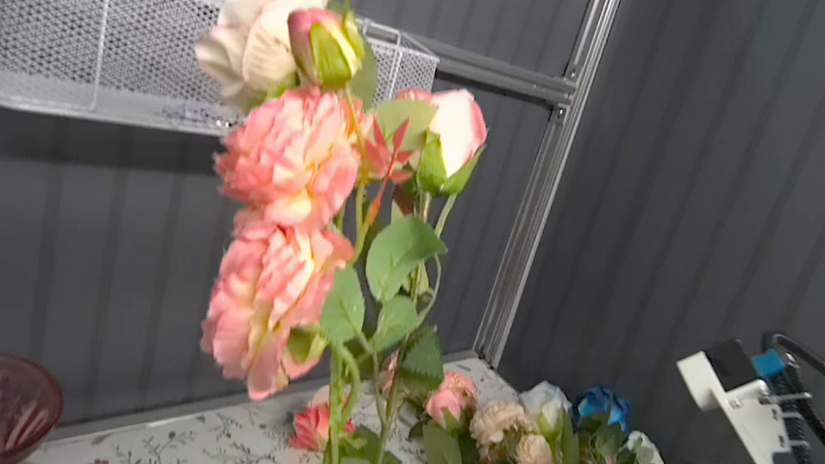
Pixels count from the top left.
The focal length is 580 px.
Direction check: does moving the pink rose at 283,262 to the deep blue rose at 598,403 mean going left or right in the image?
right
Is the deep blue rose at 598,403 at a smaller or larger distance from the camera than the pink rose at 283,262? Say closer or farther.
farther
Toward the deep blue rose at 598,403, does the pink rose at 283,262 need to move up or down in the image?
down
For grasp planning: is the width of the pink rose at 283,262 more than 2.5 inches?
no
